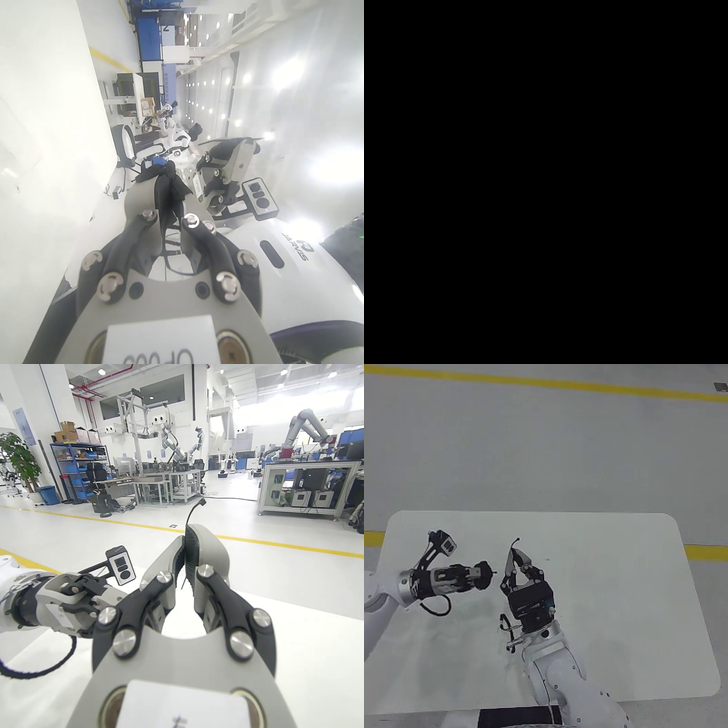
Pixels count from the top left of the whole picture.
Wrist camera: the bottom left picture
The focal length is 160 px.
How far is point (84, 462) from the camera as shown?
14.130 ft

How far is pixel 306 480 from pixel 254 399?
4.619 metres

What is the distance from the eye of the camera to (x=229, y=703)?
0.151 ft

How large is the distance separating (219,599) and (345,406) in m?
6.695

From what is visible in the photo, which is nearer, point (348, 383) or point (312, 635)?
point (312, 635)

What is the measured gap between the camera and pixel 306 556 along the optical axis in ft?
5.658

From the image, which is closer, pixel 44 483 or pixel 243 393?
pixel 44 483

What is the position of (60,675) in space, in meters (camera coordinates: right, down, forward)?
(-0.255, 0.270, 0.352)

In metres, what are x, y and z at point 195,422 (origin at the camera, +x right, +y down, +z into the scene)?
(0.509, -4.497, 5.189)

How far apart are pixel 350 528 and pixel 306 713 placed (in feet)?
9.862

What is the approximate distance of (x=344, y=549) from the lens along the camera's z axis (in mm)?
1770

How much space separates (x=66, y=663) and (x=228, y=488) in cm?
542.5

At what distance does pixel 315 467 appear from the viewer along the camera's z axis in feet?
7.508

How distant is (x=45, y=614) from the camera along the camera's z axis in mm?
189

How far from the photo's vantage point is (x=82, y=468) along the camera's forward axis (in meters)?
4.234

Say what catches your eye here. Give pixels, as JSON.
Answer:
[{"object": "tie", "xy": [200, 502]}]

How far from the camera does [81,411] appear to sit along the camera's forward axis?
551.3 centimetres
